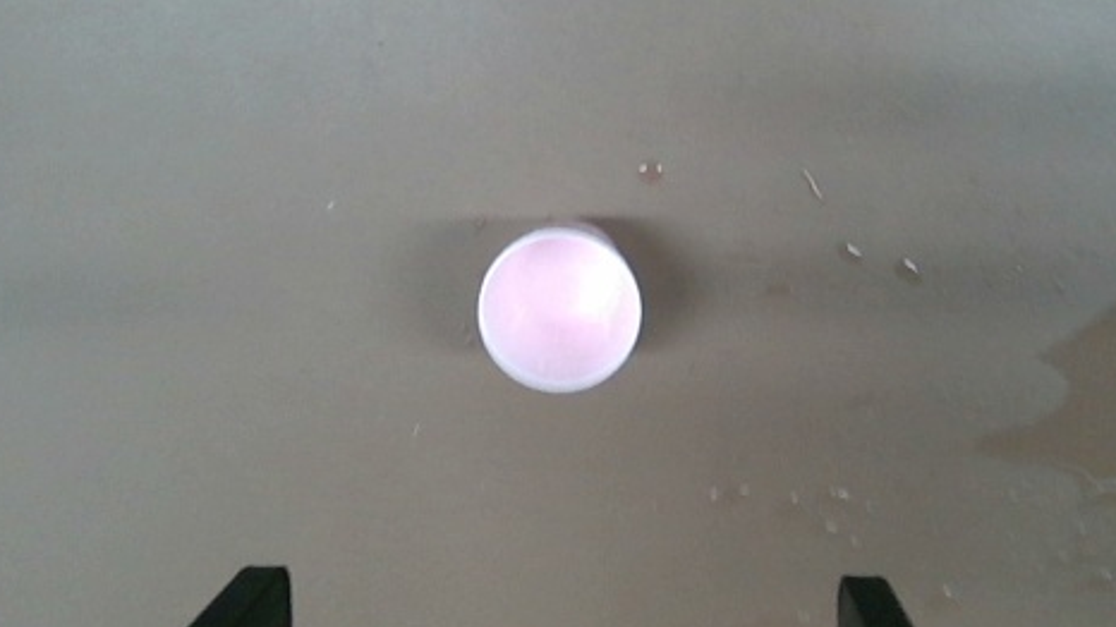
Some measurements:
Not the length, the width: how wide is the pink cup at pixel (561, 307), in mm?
76
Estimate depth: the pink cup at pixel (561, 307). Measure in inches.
17.7
